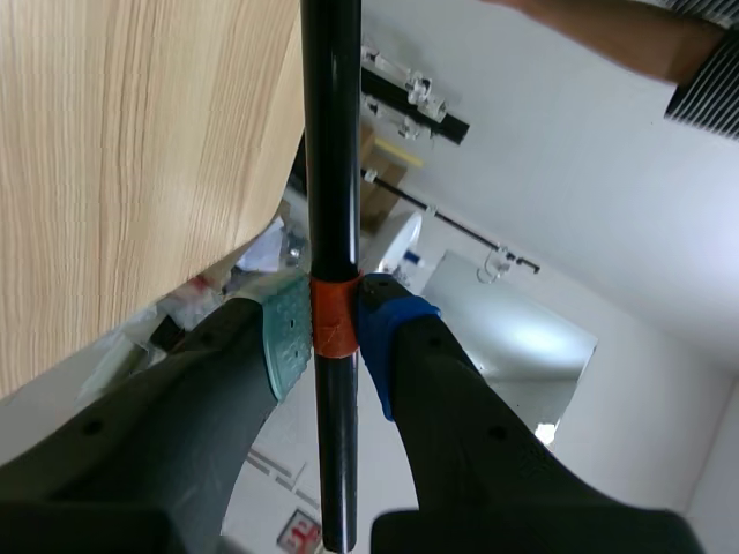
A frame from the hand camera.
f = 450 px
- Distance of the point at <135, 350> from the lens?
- The depth is 1.97 meters.
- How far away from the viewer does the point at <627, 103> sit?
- Maybe 1.34 meters.
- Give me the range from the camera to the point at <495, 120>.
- 1.70 meters from the camera.
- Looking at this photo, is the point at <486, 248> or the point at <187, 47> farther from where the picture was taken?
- Farther: the point at <486, 248>
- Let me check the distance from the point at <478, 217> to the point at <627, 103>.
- approx 1.09 meters
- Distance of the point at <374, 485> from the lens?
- Estimated at 2.14 meters.
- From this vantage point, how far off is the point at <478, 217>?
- The camera is 2.38 meters from the point at <478, 217>.
